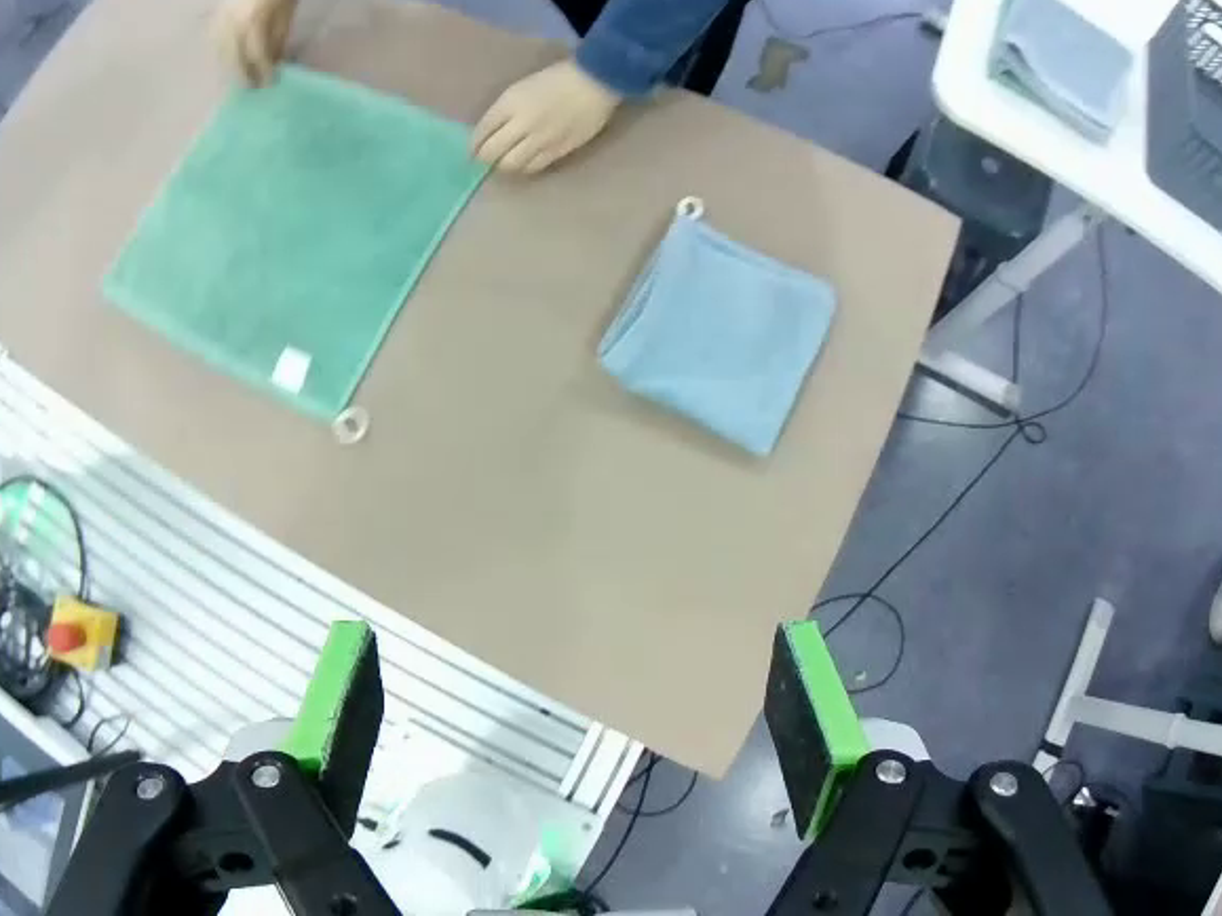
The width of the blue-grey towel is 17.1 cm.
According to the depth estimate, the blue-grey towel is 65.9 cm from the camera.
